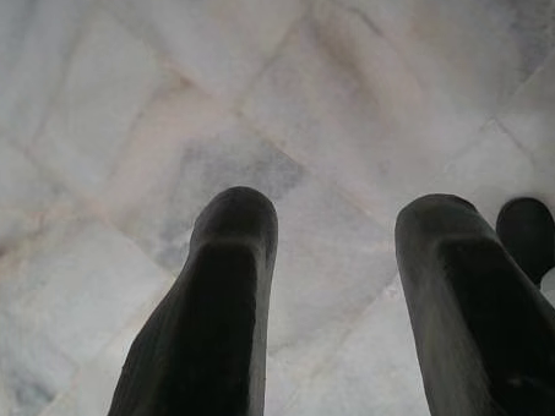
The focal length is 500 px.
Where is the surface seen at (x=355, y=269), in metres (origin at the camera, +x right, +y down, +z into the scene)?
(0.102, 0.081, 0.649)

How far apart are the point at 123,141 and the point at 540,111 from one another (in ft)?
1.82

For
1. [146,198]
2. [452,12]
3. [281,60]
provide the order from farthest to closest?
1. [146,198]
2. [281,60]
3. [452,12]

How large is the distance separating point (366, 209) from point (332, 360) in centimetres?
20.8

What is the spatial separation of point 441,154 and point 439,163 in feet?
0.04

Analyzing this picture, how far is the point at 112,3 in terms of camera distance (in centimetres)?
70.9

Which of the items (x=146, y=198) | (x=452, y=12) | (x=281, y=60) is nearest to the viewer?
(x=452, y=12)

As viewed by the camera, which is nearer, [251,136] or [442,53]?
[442,53]

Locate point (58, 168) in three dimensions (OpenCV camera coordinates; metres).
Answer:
(-0.328, -0.060, 0.759)

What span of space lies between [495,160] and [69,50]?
61.3cm

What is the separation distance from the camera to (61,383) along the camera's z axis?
31.21 inches

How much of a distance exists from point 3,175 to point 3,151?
0.04 m

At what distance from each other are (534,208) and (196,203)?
0.43m

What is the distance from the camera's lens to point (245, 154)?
674mm

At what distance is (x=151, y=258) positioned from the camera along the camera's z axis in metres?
0.73

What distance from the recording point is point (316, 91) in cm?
64.0

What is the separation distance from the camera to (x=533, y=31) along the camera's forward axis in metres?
0.57

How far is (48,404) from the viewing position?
2.640ft

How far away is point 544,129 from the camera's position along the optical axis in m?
0.57

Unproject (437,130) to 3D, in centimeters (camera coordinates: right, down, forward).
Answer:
(19.8, -9.6, 60.5)

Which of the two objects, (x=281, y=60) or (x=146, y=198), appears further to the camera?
(x=146, y=198)

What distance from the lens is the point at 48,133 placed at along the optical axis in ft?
2.49

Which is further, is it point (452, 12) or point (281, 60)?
point (281, 60)
